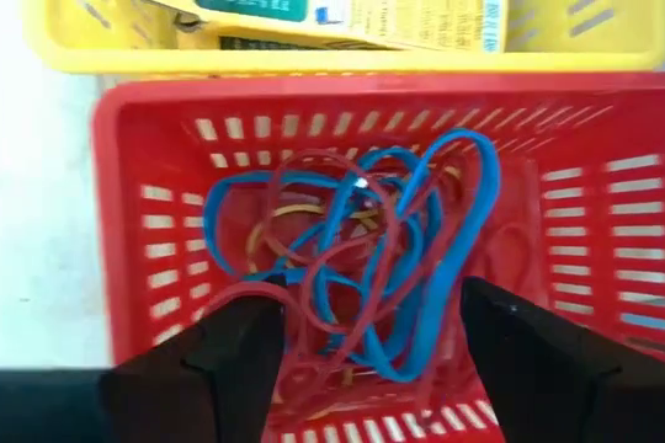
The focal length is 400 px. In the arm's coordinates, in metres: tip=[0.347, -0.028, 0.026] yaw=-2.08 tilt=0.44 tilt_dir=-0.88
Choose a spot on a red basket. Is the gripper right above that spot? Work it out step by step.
Red basket: pixel (601, 135)
Going straight down, the gripper lands at: (365, 285)
Offset right in the image ~ 0.076 m
Offset up in the image ~ 0.047 m
Image right, in the arm's axes = (cos(yaw), sin(yaw)) = (cos(-2.08), sin(-2.08)) = (-0.487, -0.873)
Image up, in the arm's axes = (-sin(yaw), cos(yaw)) = (0.873, -0.487)
Move = offset right * image right + offset up * image up = 0.076 * (-0.487, -0.873) + 0.047 * (0.873, -0.487) = (0.004, -0.089) m
Target = tip + move = (0.347, -0.028) + (0.004, -0.089) = (0.351, -0.117) m
Length of the move = sqrt(0.004**2 + (-0.089)**2) = 0.089 m
Lined up (within 0.02 m)? 0.089 >= 0.02, so no
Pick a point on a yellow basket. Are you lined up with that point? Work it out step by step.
Yellow basket: pixel (95, 36)
Going straight down, the gripper lands at: (365, 285)
Offset right in the image ~ -0.069 m
Offset up in the image ~ 0.060 m
Image right, in the arm's axes = (cos(yaw), sin(yaw)) = (cos(-2.08), sin(-2.08)) = (-0.487, -0.873)
Image up, in the arm's axes = (-sin(yaw), cos(yaw)) = (0.873, -0.487)
Move = offset right * image right + offset up * image up = -0.069 * (-0.487, -0.873) + 0.060 * (0.873, -0.487) = (0.086, 0.031) m
Target = tip + move = (0.347, -0.028) + (0.086, 0.031) = (0.433, 0.003) m
Length of the move = sqrt(0.086**2 + 0.031**2) = 0.091 m
Lined up (within 0.02 m)? 0.091 >= 0.02, so no
